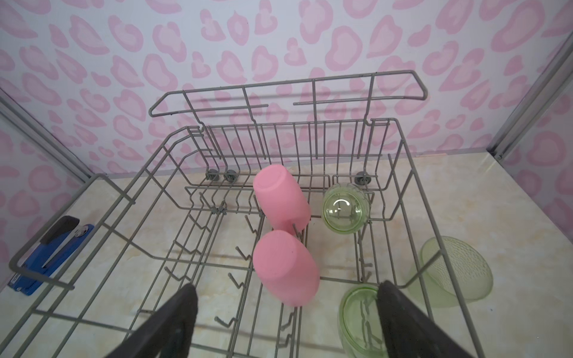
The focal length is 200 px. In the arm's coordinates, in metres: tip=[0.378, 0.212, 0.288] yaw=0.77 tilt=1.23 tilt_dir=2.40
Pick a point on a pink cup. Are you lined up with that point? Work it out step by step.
Pink cup: at (283, 262)
Where the gripper would land if it went straight down: (310, 355)
Offset right in the image ≈ -0.019 m
Offset up in the image ≈ 0.068 m
Image right, in the arm's axes = (cos(yaw), sin(yaw)) = (cos(0.77), sin(0.77)) = (0.718, 0.696)
Image up, in the arm's axes = (-sin(yaw), cos(yaw)) = (-0.696, 0.718)
Move = offset right × image right + offset up × image up = -0.019 × (0.718, 0.696) + 0.068 × (-0.696, 0.718) = (-0.061, 0.036) m
New position = tip + move = (0.378, 0.212) + (-0.061, 0.036) = (0.317, 0.248) m
Distance to move = √((-0.061)² + 0.036²) = 0.071 m
Lined up (within 0.02 m)? 0.071 ≥ 0.02, so no
